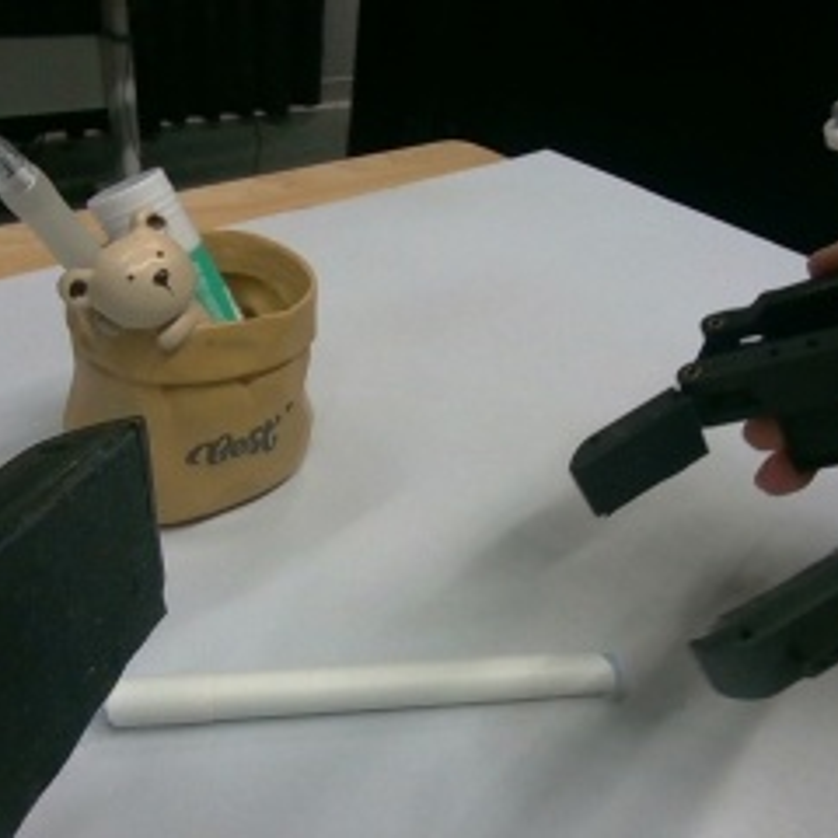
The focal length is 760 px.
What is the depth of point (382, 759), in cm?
20.7
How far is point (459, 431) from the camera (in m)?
0.33
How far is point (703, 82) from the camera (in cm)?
114.6
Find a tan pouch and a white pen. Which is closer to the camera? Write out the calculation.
Tan pouch: pixel (218, 396), depth ~ 23.3 cm
White pen: pixel (29, 193), depth ~ 18.2 cm
Depths: 18.2 < 23.3
Closer: white pen
